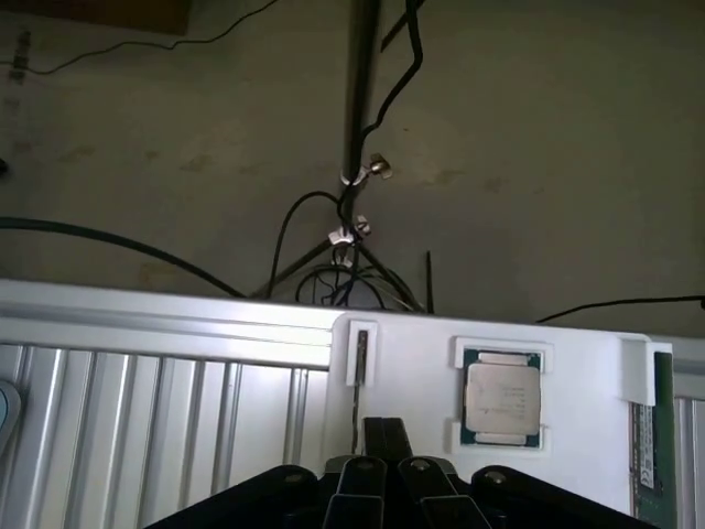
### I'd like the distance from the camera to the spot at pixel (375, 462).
0.11 m

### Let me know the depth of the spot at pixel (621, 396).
0.26 m

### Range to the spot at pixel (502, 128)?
1.24 m

